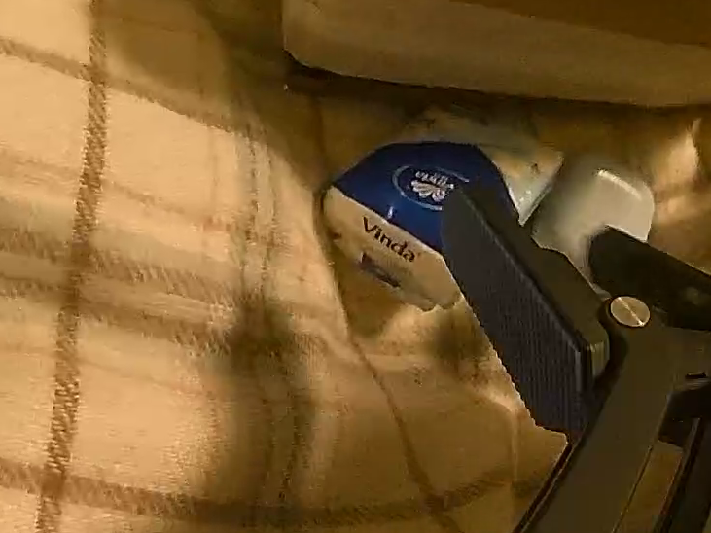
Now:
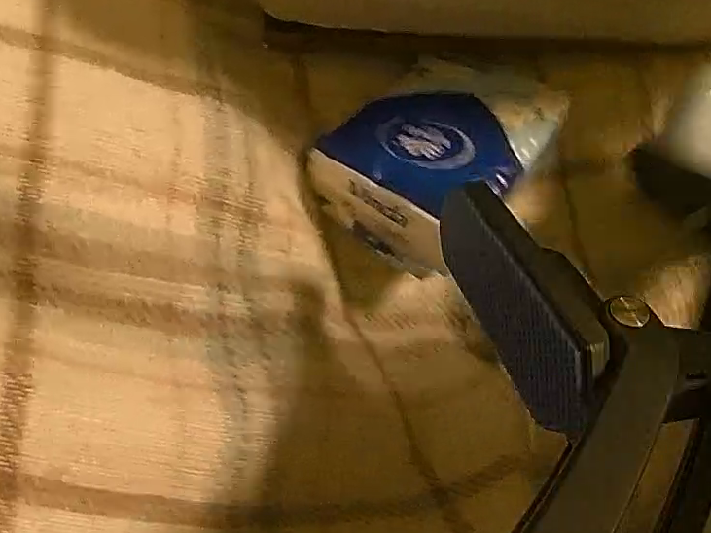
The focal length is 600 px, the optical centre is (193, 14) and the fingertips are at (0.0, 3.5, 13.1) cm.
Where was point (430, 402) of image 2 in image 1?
[426, 420]
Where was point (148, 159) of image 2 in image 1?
[188, 189]
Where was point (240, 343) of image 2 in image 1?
[262, 360]
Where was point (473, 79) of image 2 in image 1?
[474, 131]
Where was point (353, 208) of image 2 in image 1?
[364, 243]
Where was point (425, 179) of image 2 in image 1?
[432, 219]
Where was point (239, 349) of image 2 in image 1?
[261, 365]
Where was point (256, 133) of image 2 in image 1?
[280, 170]
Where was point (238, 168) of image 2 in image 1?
[265, 201]
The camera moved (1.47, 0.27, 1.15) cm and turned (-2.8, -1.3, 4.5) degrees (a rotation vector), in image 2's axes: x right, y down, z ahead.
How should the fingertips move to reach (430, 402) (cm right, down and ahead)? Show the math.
In image 1: (426, 420)
Lens distortion: too large to triangulate
Depth by eye: about 11.8 cm
Right of the camera: about 5.9 cm
Down from the camera: about 9.7 cm
Offset = (right, down, depth) - fingertips = (5.9, 9.7, 11.8) - (0.0, 3.5, 13.1) = (5.9, 6.2, -1.3) cm
Between the fingers? no
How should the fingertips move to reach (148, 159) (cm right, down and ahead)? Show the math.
In image 1: (188, 189)
Lens distortion: small
With the camera's turn undone = (188, 189) rotated by (2.8, 1.3, -4.5) degrees = (214, 157)
Shift in x = 214 - 148 = 66 px
Pixels from centre = 214 - 193 = 21 px
Depth = (focal length * move right - pixels from centre * move ahead) / shift = (600 * 1.47 - 21 * 1.15) / 66 = (882 - 24.15) / 66 = 857.85 / 66 = 13.0 cm
Right of the camera = (x - centre x) * depth / focal length = (148 - 193) * 13.0 / 600 = -1.0 cm
Down from the camera = (y - centre y) * depth / focal length = (159 - 14) * 13.0 / 600 = 3.1 cm
Offset = (right, down, depth) - fingertips = (-1.0, 3.1, 13.0) - (0.0, 3.5, 13.1) = (-1.0, -0.4, -0.1) cm
Between the fingers? yes
